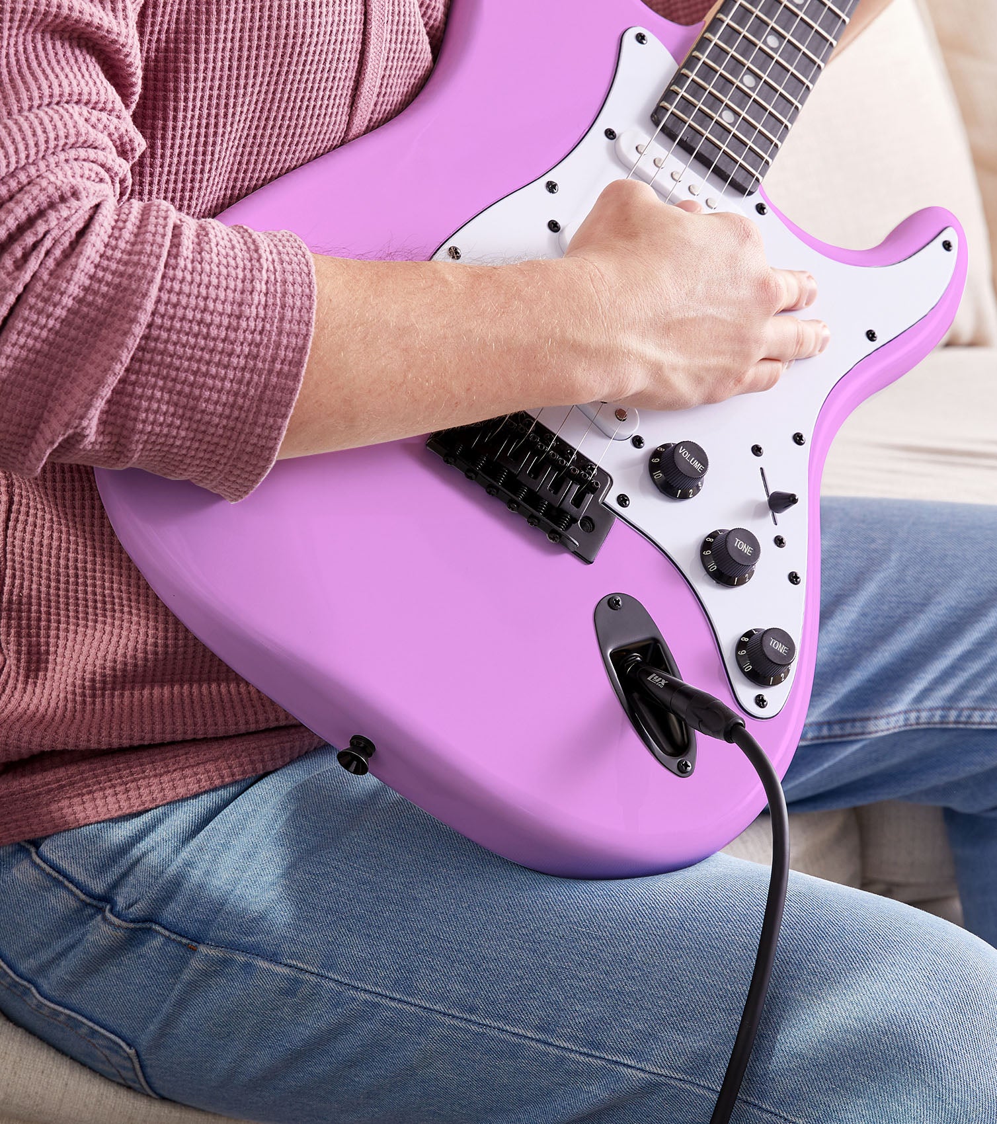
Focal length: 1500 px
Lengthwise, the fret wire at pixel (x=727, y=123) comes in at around 5.4cm.
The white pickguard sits 65.9cm from the camera.
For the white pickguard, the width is 18.6cm.
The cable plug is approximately 1.3cm in width.
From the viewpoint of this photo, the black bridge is 60.3cm away.
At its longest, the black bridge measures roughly 7.8cm.
